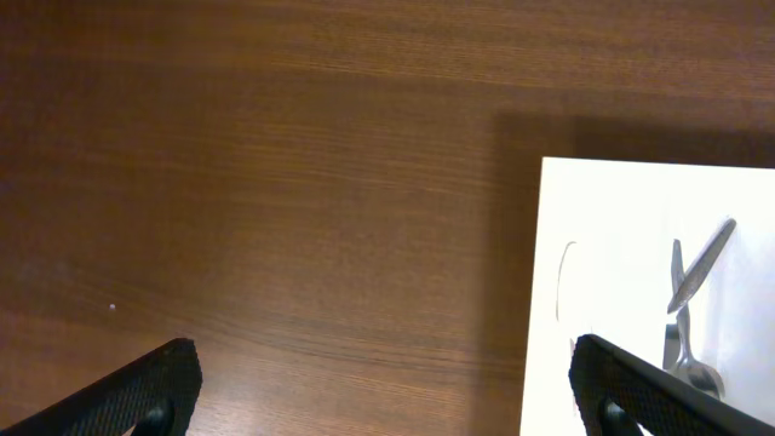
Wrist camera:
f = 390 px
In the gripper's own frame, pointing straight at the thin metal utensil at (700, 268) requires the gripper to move down.
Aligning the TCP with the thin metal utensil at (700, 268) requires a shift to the right.
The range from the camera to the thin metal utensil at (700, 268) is 32.5 centimetres.
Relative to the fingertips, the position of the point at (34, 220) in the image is higher.
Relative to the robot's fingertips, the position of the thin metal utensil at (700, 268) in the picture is higher.
